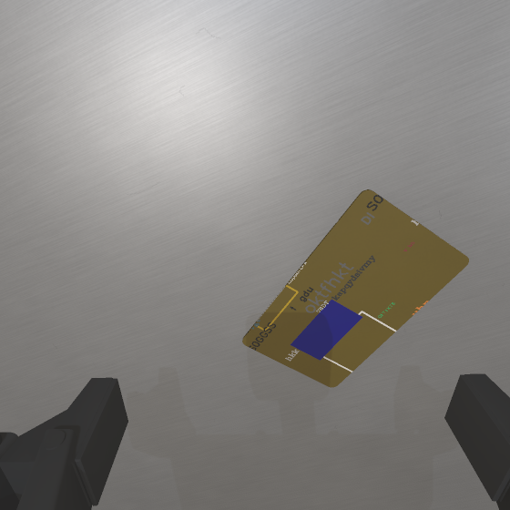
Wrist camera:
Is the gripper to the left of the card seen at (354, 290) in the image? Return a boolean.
true
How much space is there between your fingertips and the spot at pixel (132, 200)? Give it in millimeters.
87 millimeters
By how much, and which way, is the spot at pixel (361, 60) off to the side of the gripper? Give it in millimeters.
right by 22 millimeters
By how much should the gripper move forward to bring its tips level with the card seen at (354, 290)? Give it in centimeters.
4.5 centimeters
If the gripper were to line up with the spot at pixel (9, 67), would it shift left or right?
left
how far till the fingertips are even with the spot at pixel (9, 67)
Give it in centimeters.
4.8 centimeters
